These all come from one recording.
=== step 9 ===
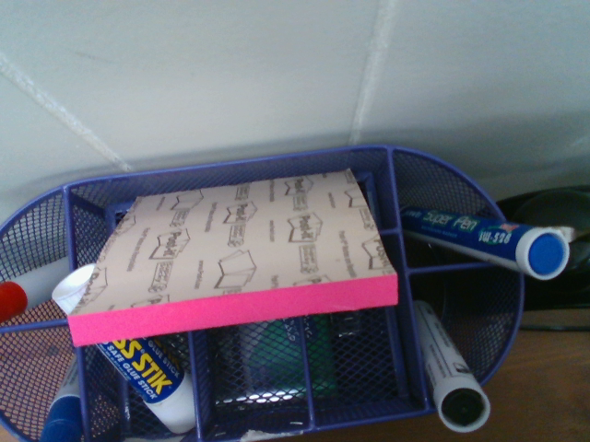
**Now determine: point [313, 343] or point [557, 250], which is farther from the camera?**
point [313, 343]

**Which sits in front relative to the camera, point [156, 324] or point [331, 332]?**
point [156, 324]

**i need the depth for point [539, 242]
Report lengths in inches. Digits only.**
8.4

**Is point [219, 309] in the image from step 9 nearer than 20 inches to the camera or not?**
Yes.

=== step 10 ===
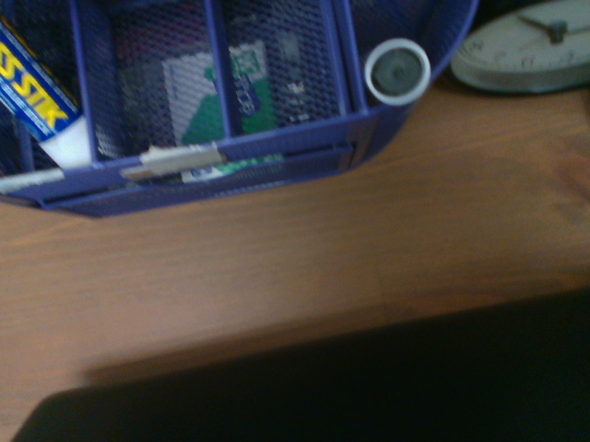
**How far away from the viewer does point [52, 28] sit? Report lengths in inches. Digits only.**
9.9

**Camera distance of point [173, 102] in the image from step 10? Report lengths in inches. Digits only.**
10.9

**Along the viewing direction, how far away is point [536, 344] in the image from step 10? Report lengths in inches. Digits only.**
10.4

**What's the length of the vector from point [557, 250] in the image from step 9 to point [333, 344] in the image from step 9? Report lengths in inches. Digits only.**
4.9

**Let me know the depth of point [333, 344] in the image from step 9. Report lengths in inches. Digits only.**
11.5

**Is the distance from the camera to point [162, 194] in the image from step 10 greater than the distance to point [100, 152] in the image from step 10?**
Yes.

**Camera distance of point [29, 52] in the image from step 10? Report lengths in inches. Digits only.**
8.4

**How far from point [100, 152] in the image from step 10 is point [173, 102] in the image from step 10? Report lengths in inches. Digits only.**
2.7

